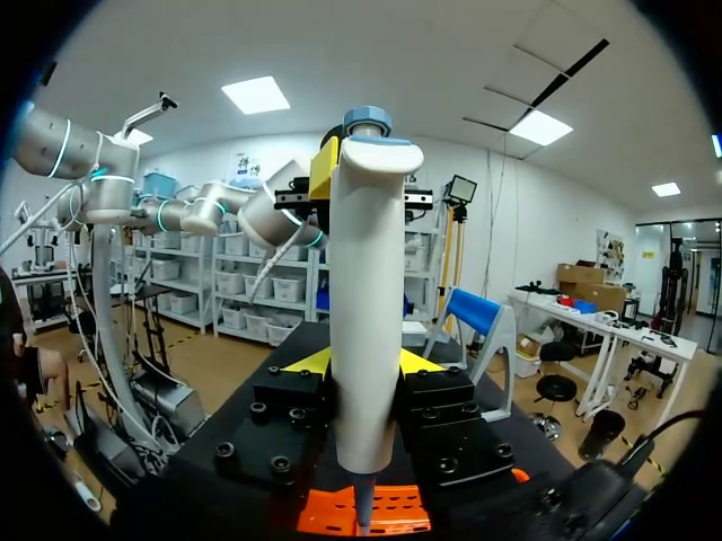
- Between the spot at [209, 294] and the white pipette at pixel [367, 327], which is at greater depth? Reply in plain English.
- When the spot at [209, 294] and the white pipette at pixel [367, 327] are compared by camera distance, the farther is the spot at [209, 294].
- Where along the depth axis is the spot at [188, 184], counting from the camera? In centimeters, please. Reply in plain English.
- The spot at [188, 184] lies at roughly 272.4 cm from the camera.
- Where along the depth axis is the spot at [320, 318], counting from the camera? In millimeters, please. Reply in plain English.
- Along the camera's viewing axis, the spot at [320, 318] is 2482 mm out.
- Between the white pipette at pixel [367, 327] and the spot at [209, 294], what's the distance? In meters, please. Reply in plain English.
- The straight-line distance between the white pipette at pixel [367, 327] and the spot at [209, 294] is 3.103 m.
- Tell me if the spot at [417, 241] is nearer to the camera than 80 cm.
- nope
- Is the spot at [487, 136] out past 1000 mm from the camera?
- yep
